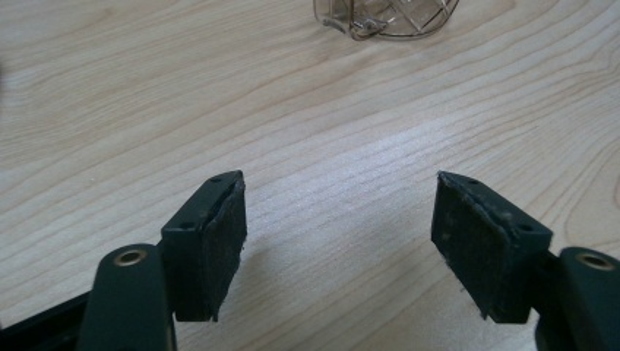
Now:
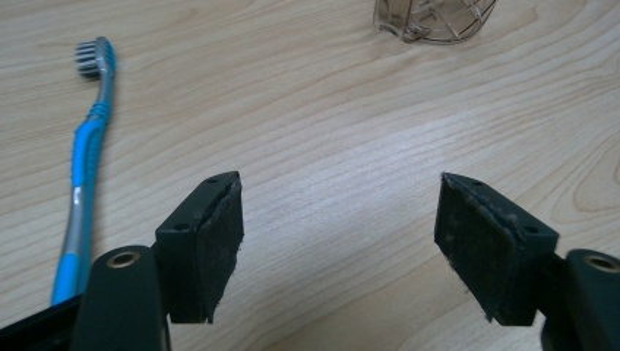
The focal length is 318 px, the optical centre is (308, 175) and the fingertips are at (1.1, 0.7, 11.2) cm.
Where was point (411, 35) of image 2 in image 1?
[364, 31]
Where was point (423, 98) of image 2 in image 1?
[378, 108]
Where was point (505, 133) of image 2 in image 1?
[478, 148]
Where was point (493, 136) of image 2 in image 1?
[464, 153]
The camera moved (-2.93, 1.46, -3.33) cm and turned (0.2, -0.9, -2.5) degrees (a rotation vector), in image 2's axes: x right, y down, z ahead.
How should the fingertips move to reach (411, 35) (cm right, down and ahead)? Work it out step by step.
In image 1: (364, 31)
Lens distortion: small
Without the rotation = (364, 31) rotated by (-0.2, 0.9, 2.5) degrees = (375, 35)
Disparity in x = 375 - 411 = -36 px
Pixels from centre = 375 - 308 = 67 px
Depth = (focal length * move right - pixels from centre * move ahead) / disparity = (318 * (-2.93) - 67 * (-3.33)) / (-36) = (-931.74 - (-223.11)) / (-36) = -708.63 / (-36) = 19.7 cm
Right of the camera = (x - centre x) * depth / focal length = (411 - 308) * 19.7 / 318 = 6.4 cm
Down from the camera = (y - centre y) * depth / focal length = (35 - 175) * 19.7 / 318 = -8.7 cm
Offset = (right, down, depth) - fingertips = (6.4, -8.7, 19.7) - (1.1, 0.7, 11.2) = (5.3, -9.4, 8.5) cm
Is that point where the fingertips would close? no
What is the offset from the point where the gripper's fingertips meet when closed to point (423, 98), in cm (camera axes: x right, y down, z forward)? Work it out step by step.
In image 1: (378, 108)
Lens distortion: small
Without the rotation = (378, 108) rotated by (-0.2, 0.9, 2.5) degrees = (386, 112)
Disparity in x = 386 - 423 = -37 px
Pixels from centre = 386 - 308 = 78 px
Depth = (focal length * move right - pixels from centre * move ahead) / disparity = (318 * (-2.93) - 78 * (-3.33)) / (-37) = (-931.74 - (-259.74)) / (-37) = -672 / (-37) = 18.2 cm
Right of the camera = (x - centre x) * depth / focal length = (423 - 308) * 18.2 / 318 = 6.6 cm
Down from the camera = (y - centre y) * depth / focal length = (98 - 175) * 18.2 / 318 = -4.4 cm
Offset = (right, down, depth) - fingertips = (6.6, -4.4, 18.2) - (1.1, 0.7, 11.2) = (5.5, -5.1, 7.0) cm
Is that point where the fingertips would close? no
